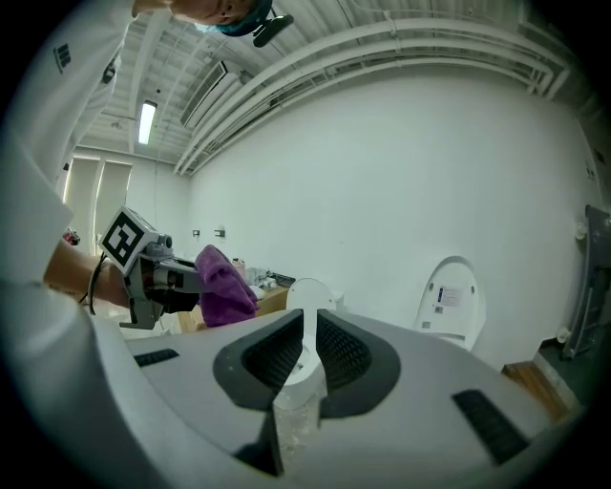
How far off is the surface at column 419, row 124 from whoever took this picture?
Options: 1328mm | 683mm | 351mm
683mm
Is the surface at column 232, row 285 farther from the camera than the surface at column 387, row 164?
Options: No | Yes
No
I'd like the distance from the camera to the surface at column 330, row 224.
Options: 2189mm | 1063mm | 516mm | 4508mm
1063mm
